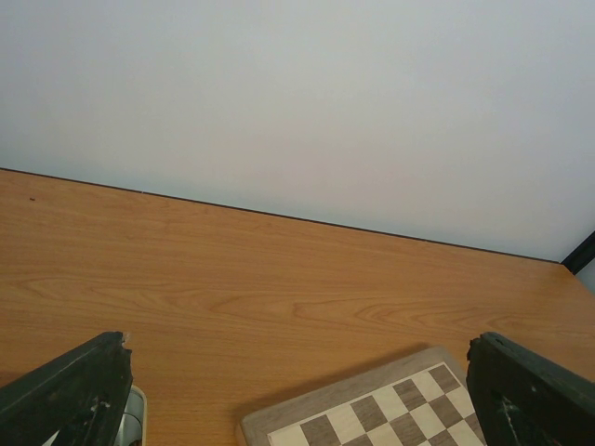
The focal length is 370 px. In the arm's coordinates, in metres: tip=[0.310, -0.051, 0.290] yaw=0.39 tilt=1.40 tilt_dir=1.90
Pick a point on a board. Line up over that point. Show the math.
Board: at (412, 401)
Spot straight below the gripper: below the picture
Offset right in the picture: about 0.212 m
Offset up in the picture: about 0.154 m
Picture right, in the arm's axes = (cos(yaw), sin(yaw)) = (cos(0.39), sin(0.39)) = (0.925, 0.380)
Picture up, in the arm's axes = (-sin(yaw), cos(yaw)) = (-0.380, 0.925)
Move = offset right * picture right + offset up * picture up = 0.212 * (0.925, 0.380) + 0.154 * (-0.380, 0.925) = (0.138, 0.223) m
New position = tip + move = (0.310, -0.051) + (0.138, 0.223) = (0.448, 0.172) m
Length of the move = sqrt(0.138^2 + 0.223^2) = 0.262 m
Lined up to begin with (within 0.02 m)? 0.262 >= 0.02, so no
